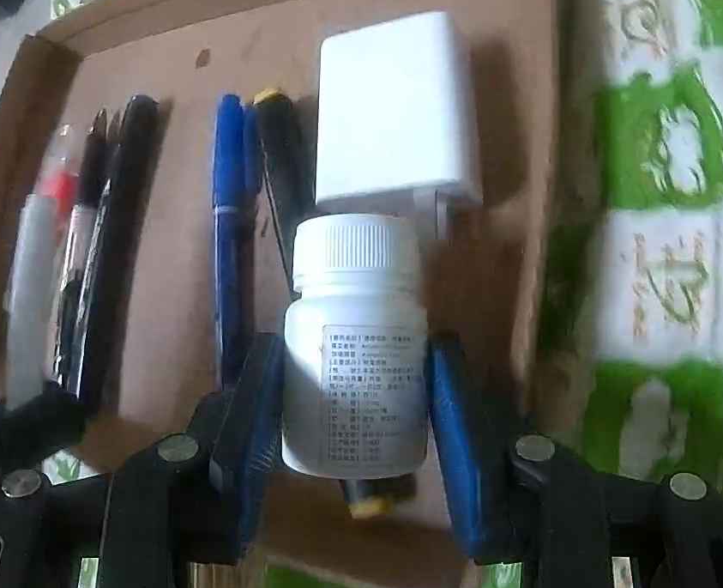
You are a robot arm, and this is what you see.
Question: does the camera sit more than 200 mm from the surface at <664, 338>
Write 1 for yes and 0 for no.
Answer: 0

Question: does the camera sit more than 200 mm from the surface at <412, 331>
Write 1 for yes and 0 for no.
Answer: 0

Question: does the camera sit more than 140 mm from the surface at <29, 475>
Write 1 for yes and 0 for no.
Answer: 0

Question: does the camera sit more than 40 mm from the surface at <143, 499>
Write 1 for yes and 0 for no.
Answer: 1

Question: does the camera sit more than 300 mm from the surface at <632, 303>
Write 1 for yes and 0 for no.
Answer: 0

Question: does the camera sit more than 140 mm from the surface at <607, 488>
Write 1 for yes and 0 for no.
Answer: 0

